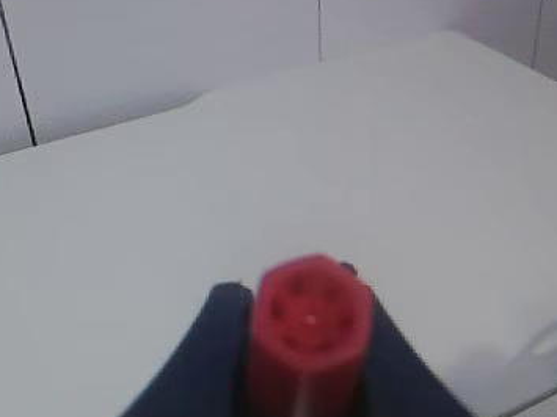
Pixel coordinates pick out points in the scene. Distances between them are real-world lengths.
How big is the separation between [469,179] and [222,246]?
0.272 metres

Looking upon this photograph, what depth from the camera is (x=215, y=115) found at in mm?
951

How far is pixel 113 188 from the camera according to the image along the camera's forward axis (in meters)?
0.833

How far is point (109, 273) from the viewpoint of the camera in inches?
28.47

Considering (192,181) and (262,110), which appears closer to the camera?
(192,181)

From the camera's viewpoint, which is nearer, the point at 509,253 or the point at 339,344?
the point at 339,344

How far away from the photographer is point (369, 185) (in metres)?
0.811

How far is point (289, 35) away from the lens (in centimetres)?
99.7

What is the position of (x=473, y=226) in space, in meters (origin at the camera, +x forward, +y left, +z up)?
(0.747, -0.187, -0.017)

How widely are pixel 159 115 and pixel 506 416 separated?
1.847 ft

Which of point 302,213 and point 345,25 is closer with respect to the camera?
point 302,213

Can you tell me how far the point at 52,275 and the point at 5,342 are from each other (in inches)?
3.34

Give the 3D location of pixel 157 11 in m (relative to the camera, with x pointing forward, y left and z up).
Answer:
(0.899, 0.143, 0.233)

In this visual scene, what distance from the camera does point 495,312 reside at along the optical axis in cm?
65.5

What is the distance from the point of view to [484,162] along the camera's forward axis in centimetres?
83.7

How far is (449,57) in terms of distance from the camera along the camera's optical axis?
1.045 meters

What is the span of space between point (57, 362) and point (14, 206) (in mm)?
242

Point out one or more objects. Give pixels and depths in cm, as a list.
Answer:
- glue (309, 344): 7.9 cm
